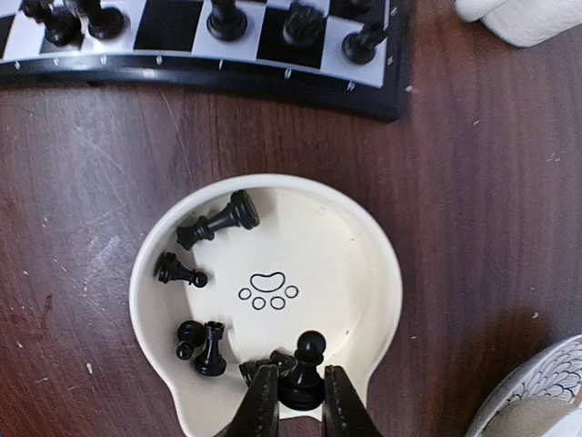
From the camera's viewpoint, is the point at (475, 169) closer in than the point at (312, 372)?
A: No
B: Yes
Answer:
A
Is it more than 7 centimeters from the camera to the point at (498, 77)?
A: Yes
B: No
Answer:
A
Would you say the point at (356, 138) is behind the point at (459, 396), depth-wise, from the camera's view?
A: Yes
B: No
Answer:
B
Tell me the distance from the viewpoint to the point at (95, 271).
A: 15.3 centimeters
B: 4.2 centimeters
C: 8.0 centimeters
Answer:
A
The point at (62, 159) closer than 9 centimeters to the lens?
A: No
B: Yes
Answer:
A
